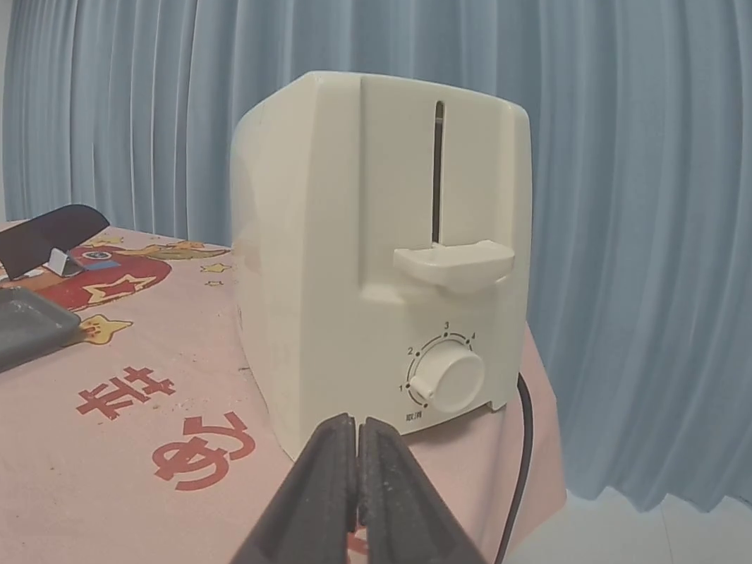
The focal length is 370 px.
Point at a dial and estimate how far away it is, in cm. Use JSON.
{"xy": [446, 378], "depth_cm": 14.0}
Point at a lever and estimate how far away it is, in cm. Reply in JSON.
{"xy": [451, 262], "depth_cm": 12.8}
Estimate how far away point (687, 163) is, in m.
0.627
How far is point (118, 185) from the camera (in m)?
1.572
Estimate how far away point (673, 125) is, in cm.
62.7
